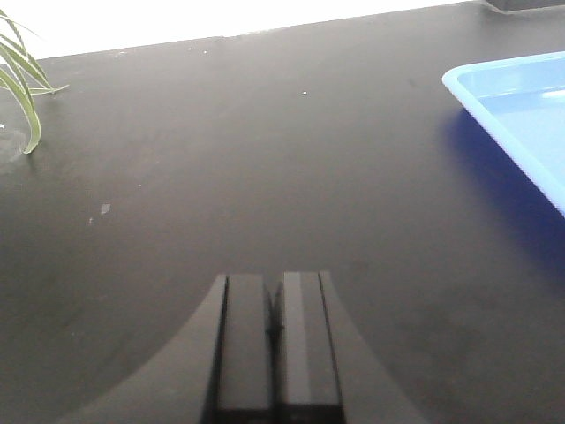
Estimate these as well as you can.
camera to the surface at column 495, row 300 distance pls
10.0 inches.
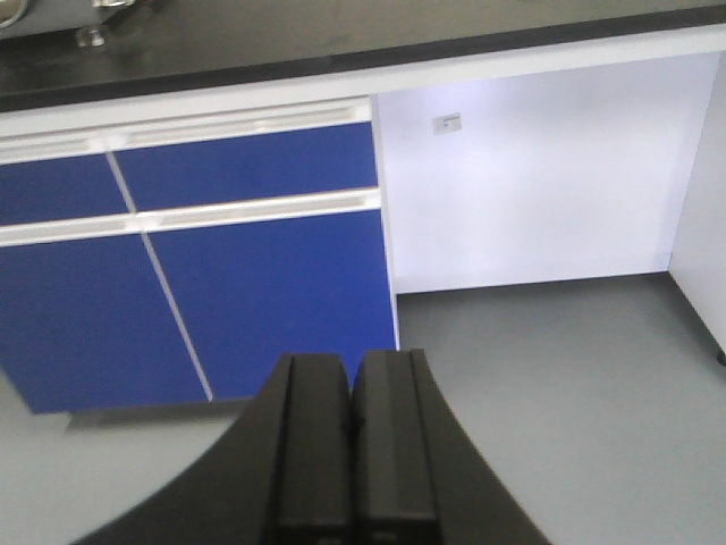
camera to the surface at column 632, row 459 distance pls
39.9 inches.
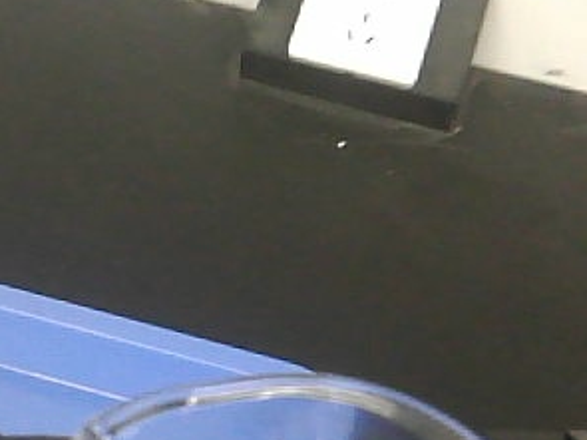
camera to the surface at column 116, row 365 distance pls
17.3 inches.
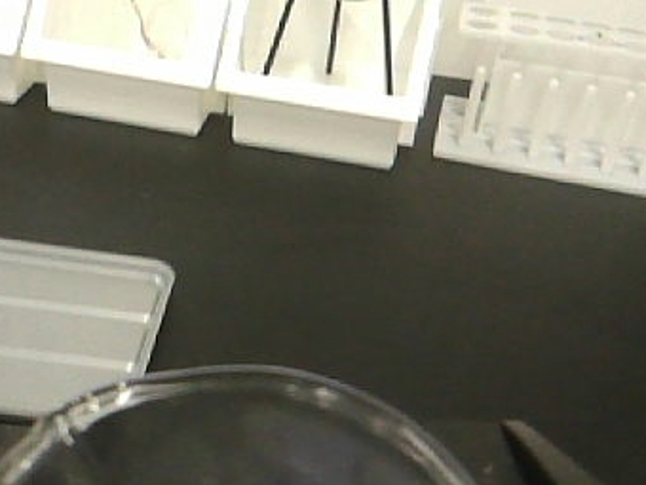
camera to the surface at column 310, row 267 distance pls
24.4 inches.
